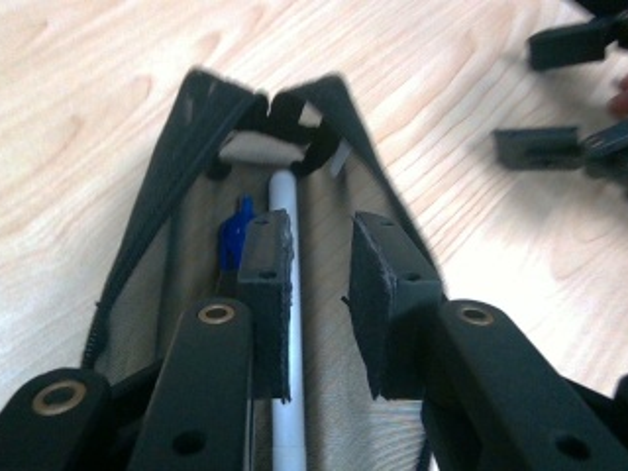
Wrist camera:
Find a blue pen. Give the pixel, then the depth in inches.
(234,230), 7.6 in
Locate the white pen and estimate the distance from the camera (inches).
(281,191), 7.8 in
